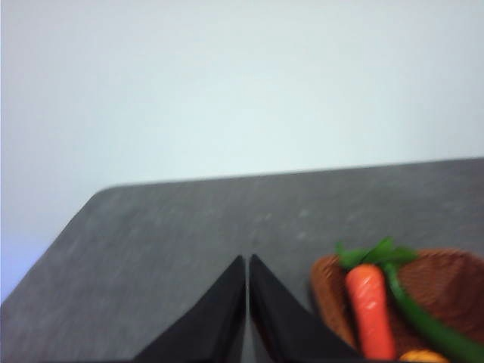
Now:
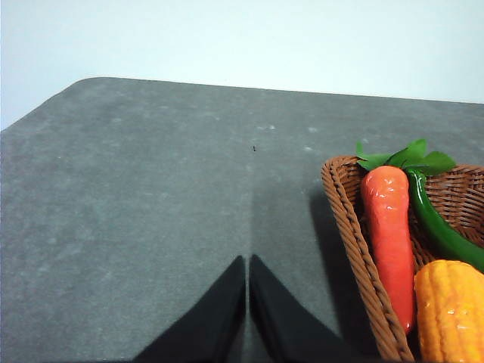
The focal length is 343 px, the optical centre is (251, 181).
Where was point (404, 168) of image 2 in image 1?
[379, 262]
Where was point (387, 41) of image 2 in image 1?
[357, 123]
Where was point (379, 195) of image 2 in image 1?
[358, 295]
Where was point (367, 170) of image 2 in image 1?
[348, 268]
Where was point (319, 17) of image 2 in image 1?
[295, 113]
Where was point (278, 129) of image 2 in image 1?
[273, 218]
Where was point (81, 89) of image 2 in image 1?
[99, 202]
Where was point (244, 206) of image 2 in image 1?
hidden
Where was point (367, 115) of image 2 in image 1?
[350, 190]
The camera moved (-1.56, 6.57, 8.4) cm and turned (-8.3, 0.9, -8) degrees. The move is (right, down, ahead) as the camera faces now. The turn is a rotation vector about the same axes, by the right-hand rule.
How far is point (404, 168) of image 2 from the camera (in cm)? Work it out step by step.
Match in image 1: (379, 262)
Lens distortion: small
Without the rotation = (379, 262) rotated by (8.3, -0.9, 8) degrees = (361, 227)
Parallax in y = 227 - 168 = 59 px
Pixels from centre = 227 - 181 = 46 px
Depth = (focal length × move down - pixels from centre × move ahead) / parallax = (343 × 6.57 - 46 × 8.4) / 59 = (2253.51 - 386.4) / 59 = 1867.11 / 59 = 31.6 cm
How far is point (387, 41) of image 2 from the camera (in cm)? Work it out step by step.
Match in image 1: (357, 123)
Lens distortion: small
Without the rotation = (357, 123) rotated by (8.3, -0.9, 8) degrees = (365, 86)
Parallax in y = 86 - 41 = 45 px
Pixels from centre = 86 - 181 = -95 px
Depth = (focal length × move down - pixels from centre × move ahead) / parallax = (343 × 6.57 - (-95) × 8.4) / 45 = (2253.51 - (-798)) / 45 = 3051.51 / 45 = 67.8 cm
